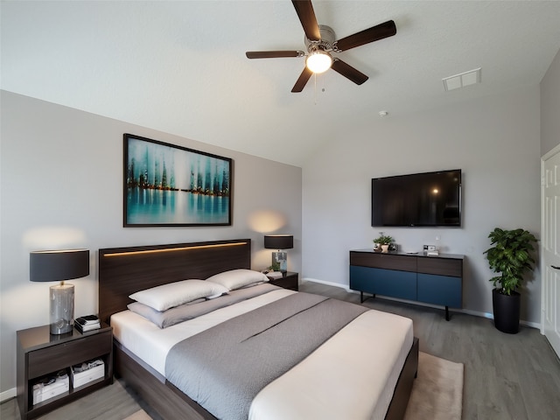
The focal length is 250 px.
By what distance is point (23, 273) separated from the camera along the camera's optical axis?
212 cm

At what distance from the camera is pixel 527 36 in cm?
233

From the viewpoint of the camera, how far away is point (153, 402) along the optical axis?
1.81 m

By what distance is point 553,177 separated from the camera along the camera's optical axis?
2711 millimetres

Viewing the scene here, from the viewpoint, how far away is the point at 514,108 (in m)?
3.36

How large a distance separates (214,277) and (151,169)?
1537mm

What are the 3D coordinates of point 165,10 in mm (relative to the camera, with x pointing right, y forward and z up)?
(-871, 1926, 1525)

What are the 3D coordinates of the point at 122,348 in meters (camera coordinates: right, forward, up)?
(-1.38, 2.20, -1.21)

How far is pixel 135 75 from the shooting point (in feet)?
7.85

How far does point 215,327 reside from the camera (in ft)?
6.59

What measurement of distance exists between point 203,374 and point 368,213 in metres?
3.81

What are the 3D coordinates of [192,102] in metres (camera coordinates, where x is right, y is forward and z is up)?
(-1.01, 2.92, 1.24)

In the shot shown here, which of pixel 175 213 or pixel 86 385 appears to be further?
pixel 175 213

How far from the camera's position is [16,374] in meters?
2.08

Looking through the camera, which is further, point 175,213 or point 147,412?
point 175,213

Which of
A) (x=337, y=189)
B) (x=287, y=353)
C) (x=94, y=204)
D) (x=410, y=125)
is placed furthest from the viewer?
(x=337, y=189)

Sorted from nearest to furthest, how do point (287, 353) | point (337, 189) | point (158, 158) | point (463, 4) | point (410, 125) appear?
point (287, 353), point (463, 4), point (158, 158), point (410, 125), point (337, 189)

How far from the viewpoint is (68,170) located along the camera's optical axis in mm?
2377

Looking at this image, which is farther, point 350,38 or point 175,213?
point 175,213

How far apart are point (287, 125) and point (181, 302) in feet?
9.57

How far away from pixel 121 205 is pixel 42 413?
1.78m

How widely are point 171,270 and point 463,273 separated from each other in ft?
13.1

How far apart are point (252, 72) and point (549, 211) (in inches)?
144
